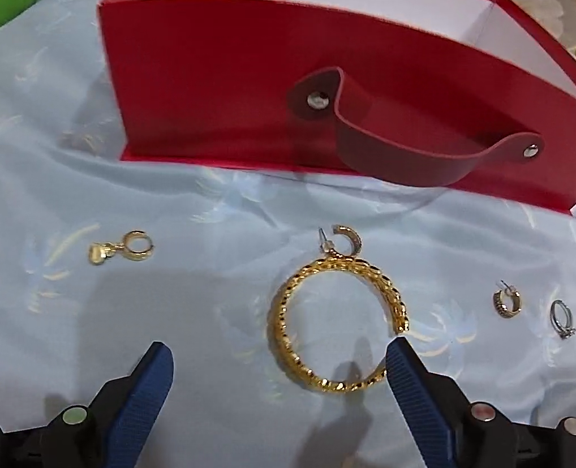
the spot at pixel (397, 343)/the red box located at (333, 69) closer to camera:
spot at pixel (397, 343)
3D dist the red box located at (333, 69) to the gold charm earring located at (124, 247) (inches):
4.7
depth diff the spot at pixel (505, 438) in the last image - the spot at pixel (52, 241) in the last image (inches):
-3.3
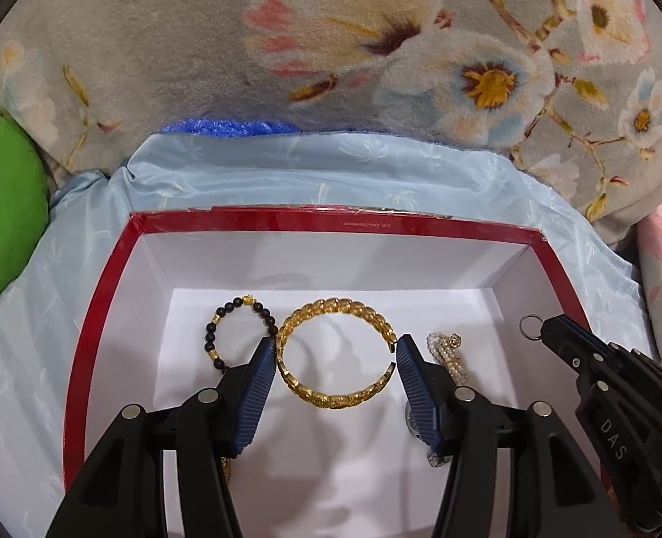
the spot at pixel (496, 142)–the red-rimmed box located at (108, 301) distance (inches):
17.2
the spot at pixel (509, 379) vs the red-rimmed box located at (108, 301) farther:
spot at pixel (509, 379)
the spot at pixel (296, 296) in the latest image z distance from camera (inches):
9.1
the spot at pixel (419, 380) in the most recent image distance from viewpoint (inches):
3.3
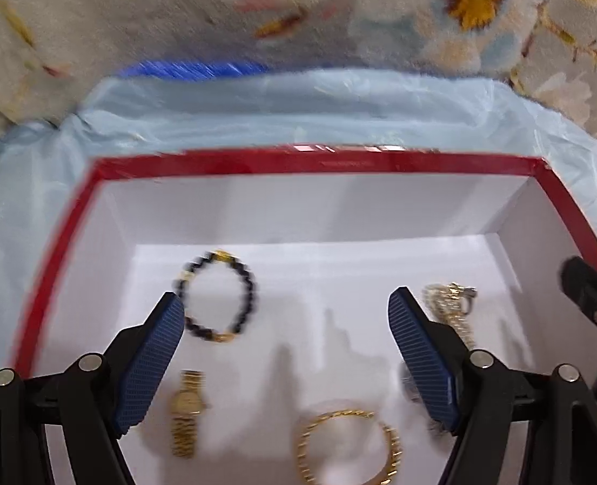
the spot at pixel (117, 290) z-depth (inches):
8.3
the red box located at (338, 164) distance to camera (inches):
7.7
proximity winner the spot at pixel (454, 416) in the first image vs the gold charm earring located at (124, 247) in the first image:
spot at pixel (454, 416) in the first image
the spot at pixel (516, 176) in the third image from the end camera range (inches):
7.3
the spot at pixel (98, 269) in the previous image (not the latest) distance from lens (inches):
7.9
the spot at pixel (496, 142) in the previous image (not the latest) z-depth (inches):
11.7
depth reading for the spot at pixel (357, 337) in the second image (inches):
8.5
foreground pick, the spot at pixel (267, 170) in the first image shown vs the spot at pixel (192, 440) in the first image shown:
spot at pixel (192, 440) in the first image shown
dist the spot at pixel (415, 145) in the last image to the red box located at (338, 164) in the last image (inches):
5.3
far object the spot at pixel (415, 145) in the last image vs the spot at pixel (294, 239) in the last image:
spot at pixel (415, 145) in the last image
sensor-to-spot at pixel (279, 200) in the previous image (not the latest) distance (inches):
10.7
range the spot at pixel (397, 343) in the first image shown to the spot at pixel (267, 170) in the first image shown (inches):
4.4
